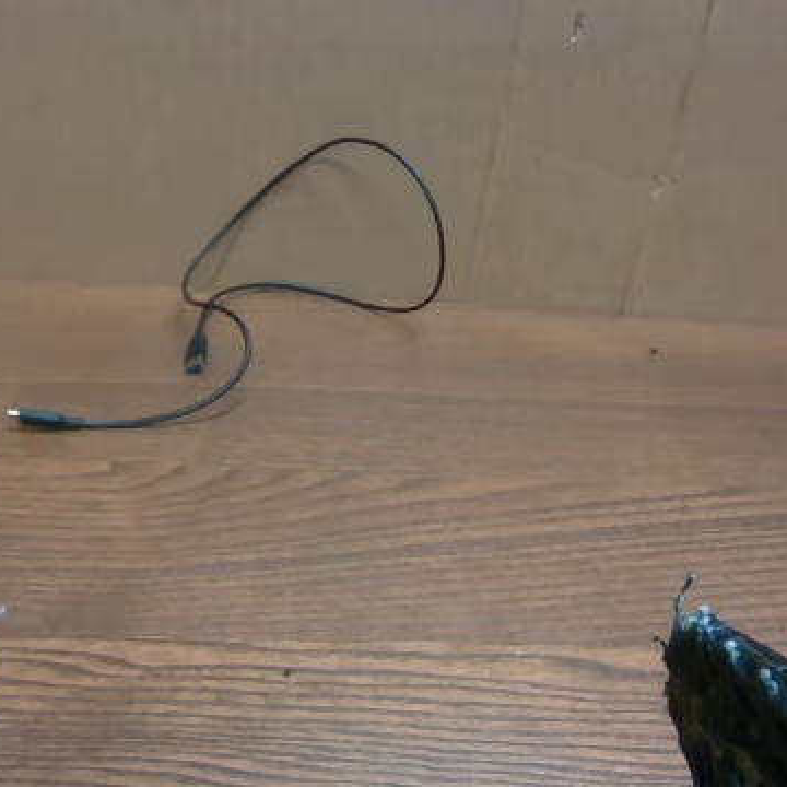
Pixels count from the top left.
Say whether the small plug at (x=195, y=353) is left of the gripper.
Yes.
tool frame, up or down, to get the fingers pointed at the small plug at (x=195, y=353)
down
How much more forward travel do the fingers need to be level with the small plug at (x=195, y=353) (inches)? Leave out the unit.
15.5
